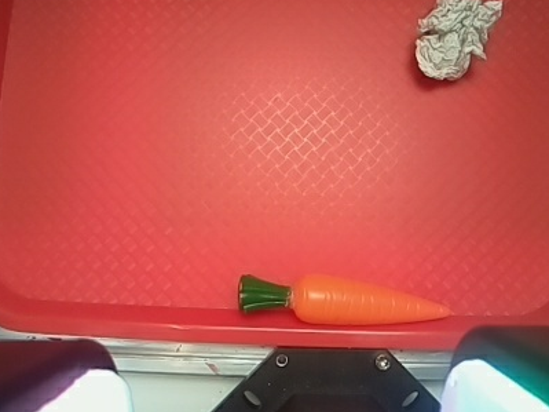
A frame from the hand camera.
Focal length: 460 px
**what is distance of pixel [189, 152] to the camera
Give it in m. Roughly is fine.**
0.28 meters

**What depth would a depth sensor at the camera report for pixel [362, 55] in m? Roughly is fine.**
0.28 meters

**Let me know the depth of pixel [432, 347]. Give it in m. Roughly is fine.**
0.25 meters

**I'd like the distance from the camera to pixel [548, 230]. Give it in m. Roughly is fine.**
0.27 meters

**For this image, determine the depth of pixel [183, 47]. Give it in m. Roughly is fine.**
0.28 meters

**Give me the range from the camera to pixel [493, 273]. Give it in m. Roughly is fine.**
0.27 meters

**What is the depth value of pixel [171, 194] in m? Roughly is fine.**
0.27 meters

